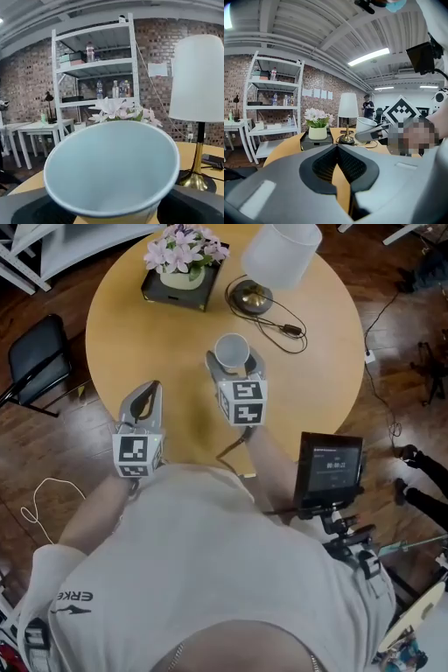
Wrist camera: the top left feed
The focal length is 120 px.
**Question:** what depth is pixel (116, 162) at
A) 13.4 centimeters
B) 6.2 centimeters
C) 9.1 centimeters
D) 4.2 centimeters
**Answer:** C)

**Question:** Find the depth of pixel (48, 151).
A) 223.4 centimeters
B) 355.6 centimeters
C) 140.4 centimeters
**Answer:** A)

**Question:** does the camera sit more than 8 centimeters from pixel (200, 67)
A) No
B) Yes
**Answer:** B)

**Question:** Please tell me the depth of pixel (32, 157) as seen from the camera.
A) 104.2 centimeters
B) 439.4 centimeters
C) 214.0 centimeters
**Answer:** C)

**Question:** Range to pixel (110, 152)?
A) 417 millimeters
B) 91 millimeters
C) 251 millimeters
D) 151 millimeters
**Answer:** B)

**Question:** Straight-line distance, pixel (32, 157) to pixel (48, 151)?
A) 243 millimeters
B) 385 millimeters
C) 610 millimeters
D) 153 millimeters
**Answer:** B)

